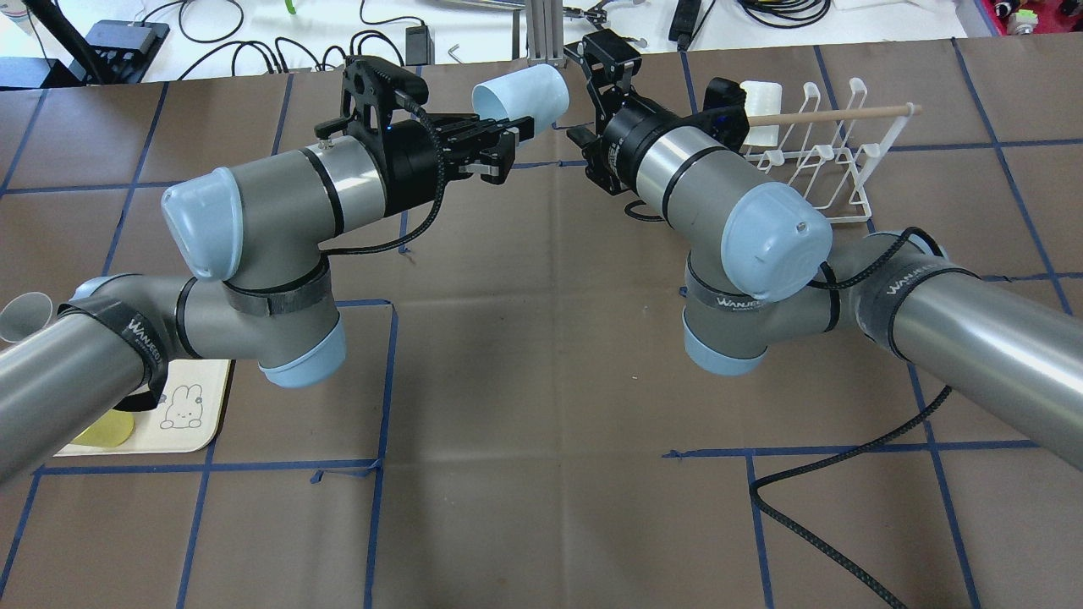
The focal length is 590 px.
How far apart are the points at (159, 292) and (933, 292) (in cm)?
60.2
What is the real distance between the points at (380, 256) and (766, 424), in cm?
61.9
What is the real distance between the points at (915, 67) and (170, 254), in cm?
129.9
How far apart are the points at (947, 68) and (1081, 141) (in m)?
0.23
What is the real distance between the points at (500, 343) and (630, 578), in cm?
35.3
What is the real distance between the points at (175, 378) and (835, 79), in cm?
116.6
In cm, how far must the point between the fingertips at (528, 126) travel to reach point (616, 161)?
13.1
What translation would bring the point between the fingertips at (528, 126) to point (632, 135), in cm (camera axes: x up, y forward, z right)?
-3.9, -10.5, 9.2
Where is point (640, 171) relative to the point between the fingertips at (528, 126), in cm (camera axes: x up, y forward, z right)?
-7.2, -11.5, 9.6
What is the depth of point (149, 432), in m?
0.83
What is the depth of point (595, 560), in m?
0.73
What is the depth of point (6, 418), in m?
0.36
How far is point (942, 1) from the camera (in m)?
1.19
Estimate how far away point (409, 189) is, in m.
0.51
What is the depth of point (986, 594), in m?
0.70
